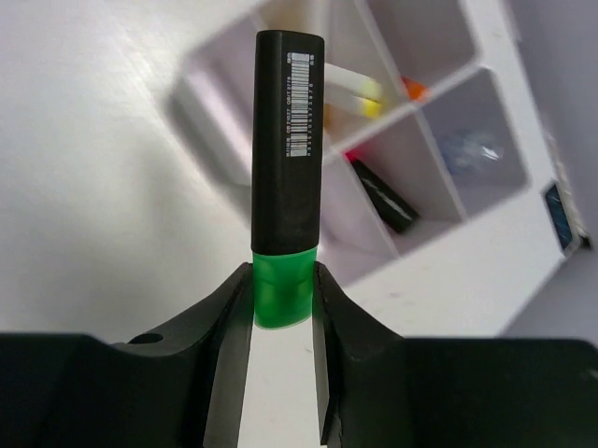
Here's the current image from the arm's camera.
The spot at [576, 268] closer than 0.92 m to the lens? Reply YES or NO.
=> YES
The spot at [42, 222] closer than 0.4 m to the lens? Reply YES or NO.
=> YES
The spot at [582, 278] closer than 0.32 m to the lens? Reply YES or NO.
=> NO
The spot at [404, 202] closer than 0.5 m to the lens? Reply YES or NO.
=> YES
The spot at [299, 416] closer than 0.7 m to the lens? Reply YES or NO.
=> YES
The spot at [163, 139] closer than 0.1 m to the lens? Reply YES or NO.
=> NO
